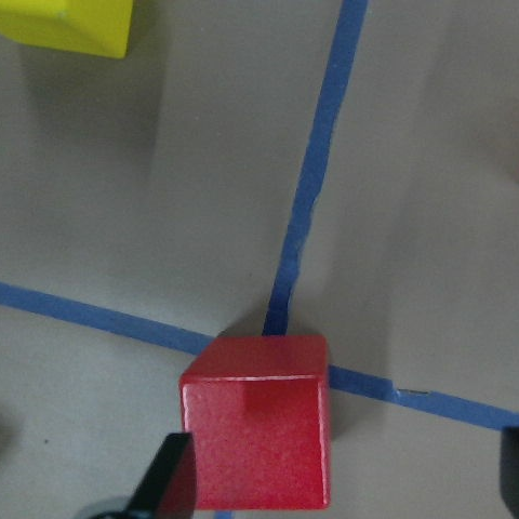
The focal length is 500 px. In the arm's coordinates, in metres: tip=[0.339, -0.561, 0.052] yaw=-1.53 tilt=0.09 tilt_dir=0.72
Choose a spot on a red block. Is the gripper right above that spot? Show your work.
Red block: pixel (256, 434)
Going straight down, the gripper lands at: (343, 388)
Error right in the picture ≈ -0.029 m
Error up in the picture ≈ -0.001 m
Picture right, in the arm's axes = (cos(yaw), sin(yaw)) = (cos(-1.53), sin(-1.53)) = (0.041, -0.999)
Picture up, in the arm's axes = (-sin(yaw), cos(yaw)) = (0.999, 0.041)
Move = error right * picture right + error up * picture up = -0.029 * (0.041, -0.999) + (-0.001) * (0.999, 0.041) = (-0.002, 0.029) m
New position = tip + move = (0.339, -0.561) + (-0.002, 0.029) = (0.337, -0.532) m
Length of the move = sqrt((-0.002)^2 + 0.029^2) = 0.029 m
Lined up (within 0.02 m)? 0.029 >= 0.02, so no
